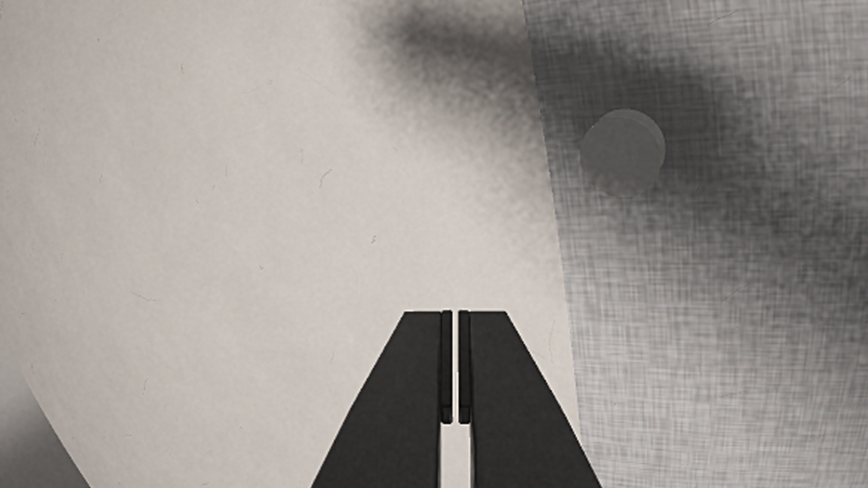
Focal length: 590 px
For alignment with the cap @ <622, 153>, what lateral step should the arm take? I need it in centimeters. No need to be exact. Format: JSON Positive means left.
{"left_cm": -6}
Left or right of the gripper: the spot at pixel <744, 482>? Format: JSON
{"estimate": "right"}
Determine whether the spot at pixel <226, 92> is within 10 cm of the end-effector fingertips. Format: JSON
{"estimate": false}
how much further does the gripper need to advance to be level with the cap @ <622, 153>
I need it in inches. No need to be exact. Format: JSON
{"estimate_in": 4}
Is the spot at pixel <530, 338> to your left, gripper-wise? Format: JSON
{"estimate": false}
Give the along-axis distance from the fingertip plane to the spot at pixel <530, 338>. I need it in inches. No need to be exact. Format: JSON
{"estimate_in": 3}
